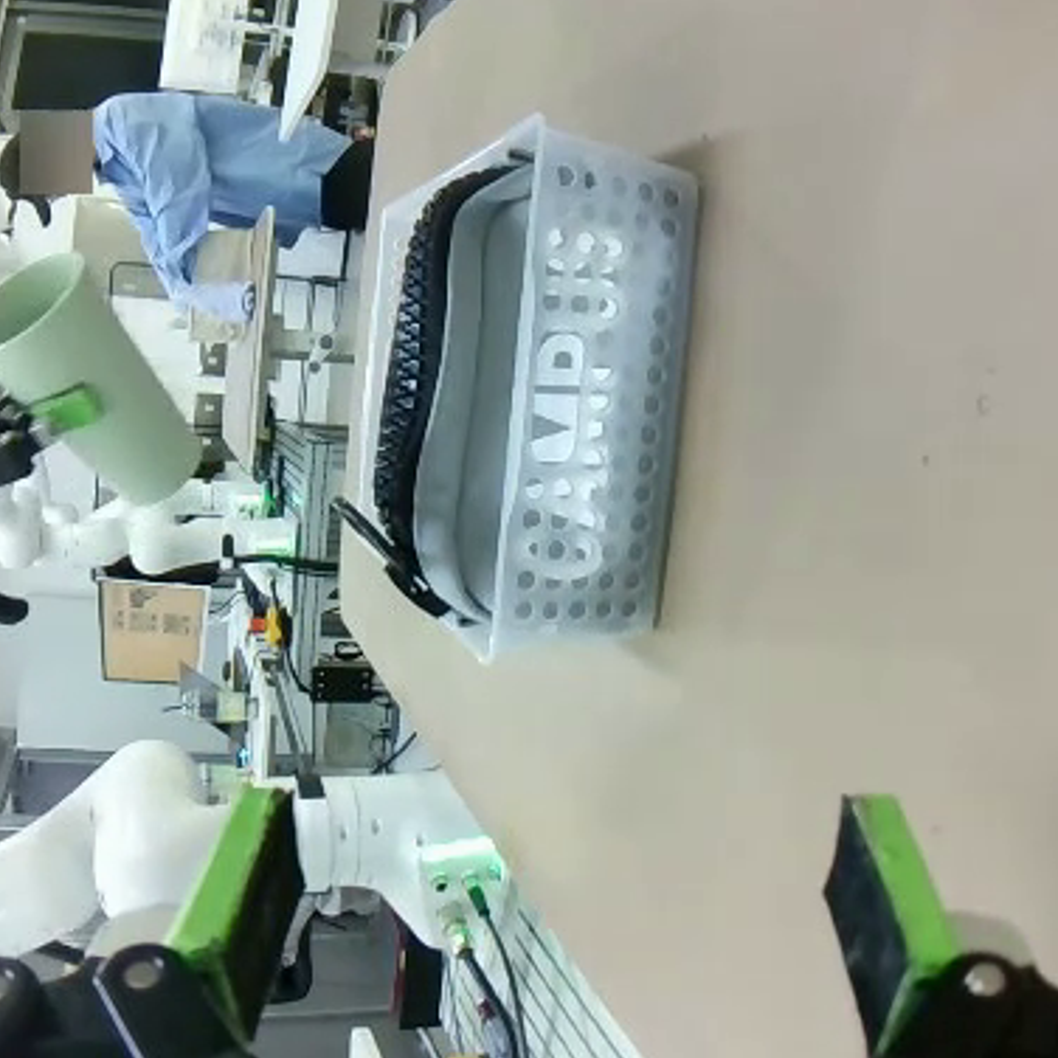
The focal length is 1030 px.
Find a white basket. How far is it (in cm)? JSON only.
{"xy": [609, 223], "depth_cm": 38.2}
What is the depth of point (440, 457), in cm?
41.1
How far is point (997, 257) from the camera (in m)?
0.245
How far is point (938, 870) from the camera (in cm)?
26.7
